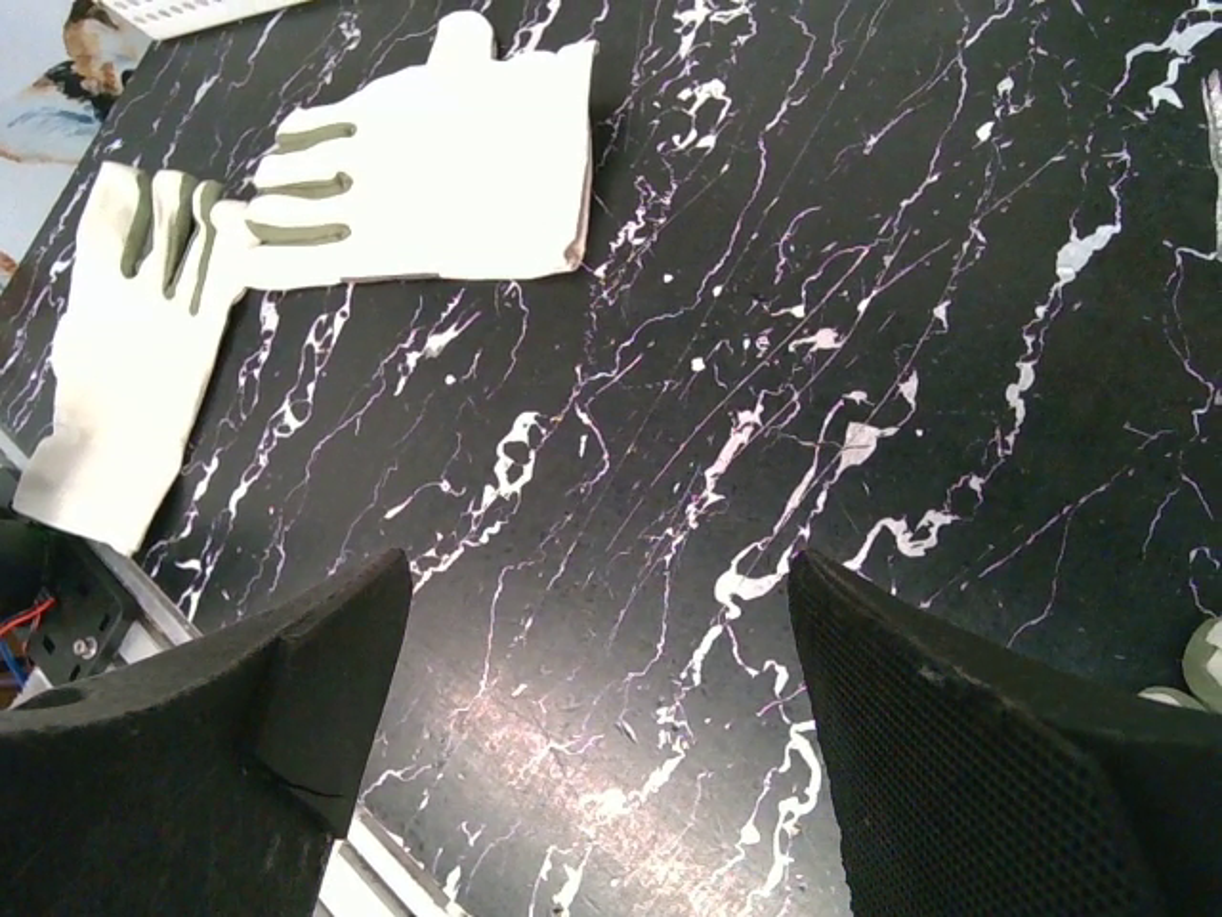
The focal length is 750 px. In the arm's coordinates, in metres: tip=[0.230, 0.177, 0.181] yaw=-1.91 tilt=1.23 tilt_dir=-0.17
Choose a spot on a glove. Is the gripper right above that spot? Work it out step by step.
Glove: pixel (447, 170)
Where the gripper would land: (780, 643)
Gap right in the picture: about -0.165 m
Gap up in the picture: about 0.262 m
Picture right, in the arm's axes = (cos(yaw), sin(yaw)) = (cos(-1.91), sin(-1.91)) = (-0.333, -0.943)
Picture up, in the arm's axes = (-sin(yaw), cos(yaw)) = (0.943, -0.333)
Move = gap right * picture right + gap up * picture up = -0.165 * (-0.333, -0.943) + 0.262 * (0.943, -0.333) = (0.302, 0.068) m
New position = tip + move = (0.230, 0.177) + (0.302, 0.068) = (0.532, 0.245) m
Length of the move = sqrt(0.302^2 + 0.068^2) = 0.310 m
Lined up (within 0.02 m)? 0.310 >= 0.02, so no
